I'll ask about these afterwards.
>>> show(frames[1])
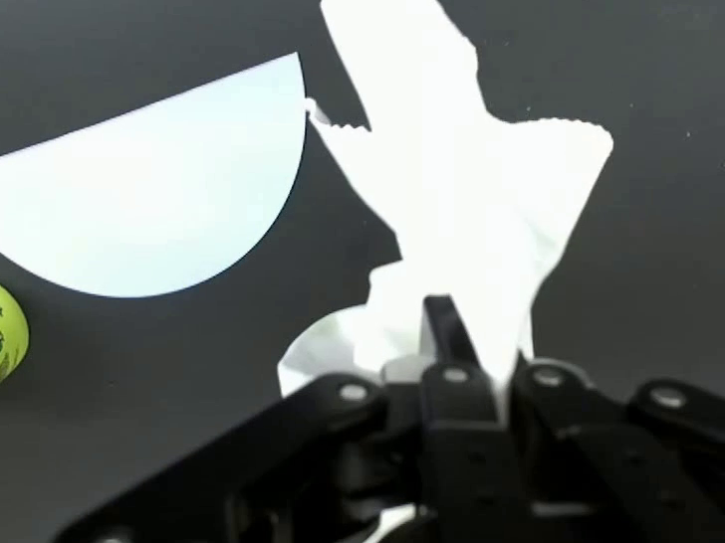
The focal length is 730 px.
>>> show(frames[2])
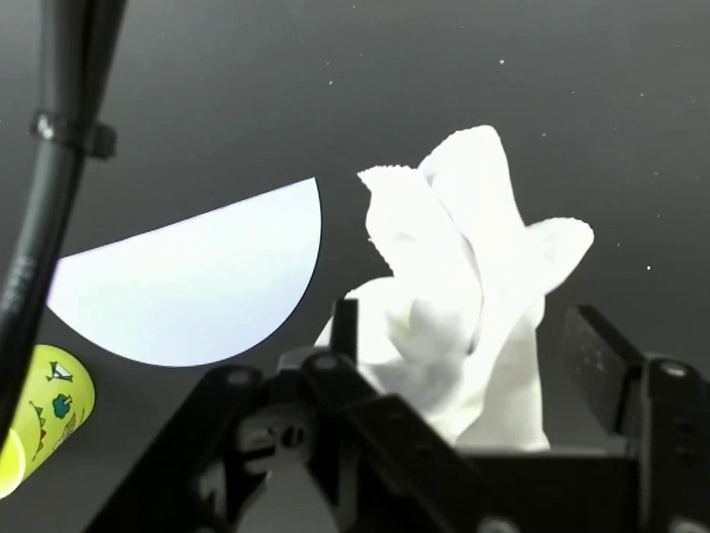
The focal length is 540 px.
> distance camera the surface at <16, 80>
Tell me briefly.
The surface at <16, 80> is at a depth of 16.2 in.
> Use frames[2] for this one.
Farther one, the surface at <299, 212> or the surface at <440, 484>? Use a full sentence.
Of the pair the surface at <299, 212> and the surface at <440, 484>, the one farther out is the surface at <299, 212>.
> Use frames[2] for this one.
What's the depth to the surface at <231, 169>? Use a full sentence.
The surface at <231, 169> lies at roughly 16.6 in from the camera.
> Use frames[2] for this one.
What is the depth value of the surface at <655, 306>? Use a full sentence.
The camera sees the surface at <655, 306> at a depth of 16.7 in.
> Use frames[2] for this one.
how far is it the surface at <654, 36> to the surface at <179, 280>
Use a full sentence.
The surface at <654, 36> and the surface at <179, 280> sit about 15.6 in from each other.
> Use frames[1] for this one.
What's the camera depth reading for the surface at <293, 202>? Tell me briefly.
The depth of the surface at <293, 202> is 18.5 in.
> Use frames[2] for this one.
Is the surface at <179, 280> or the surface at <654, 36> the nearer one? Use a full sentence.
The nearer to the camera, of the surface at <179, 280> and the surface at <654, 36>, is the surface at <654, 36>.
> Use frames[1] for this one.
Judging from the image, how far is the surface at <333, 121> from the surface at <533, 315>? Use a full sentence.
Going straight from the surface at <333, 121> to the surface at <533, 315> covers 7.3 in.
